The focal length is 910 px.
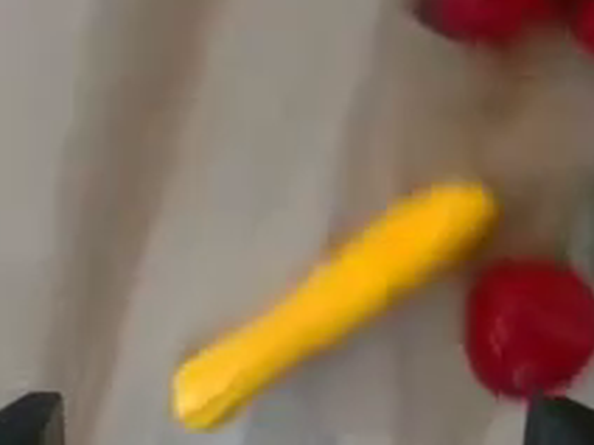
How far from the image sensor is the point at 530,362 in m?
0.15

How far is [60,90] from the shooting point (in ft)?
0.51

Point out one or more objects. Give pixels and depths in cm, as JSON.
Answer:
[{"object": "red berry", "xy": [533, 328], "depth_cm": 14.6}]

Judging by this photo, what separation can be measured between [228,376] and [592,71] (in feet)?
0.26

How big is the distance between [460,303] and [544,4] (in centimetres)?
5.3

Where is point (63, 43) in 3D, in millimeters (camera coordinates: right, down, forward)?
(-40, -30, 153)

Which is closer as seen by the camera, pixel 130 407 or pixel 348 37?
pixel 348 37

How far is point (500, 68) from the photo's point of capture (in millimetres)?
153

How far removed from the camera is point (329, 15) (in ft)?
0.50

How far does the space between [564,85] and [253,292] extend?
0.207 feet

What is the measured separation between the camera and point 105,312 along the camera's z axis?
0.17 meters

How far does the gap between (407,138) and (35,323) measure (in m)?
0.08

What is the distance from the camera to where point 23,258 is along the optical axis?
16.4cm

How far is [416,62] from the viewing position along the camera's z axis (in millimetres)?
153

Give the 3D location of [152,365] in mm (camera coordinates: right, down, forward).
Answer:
(-28, 27, 169)

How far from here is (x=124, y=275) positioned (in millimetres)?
164
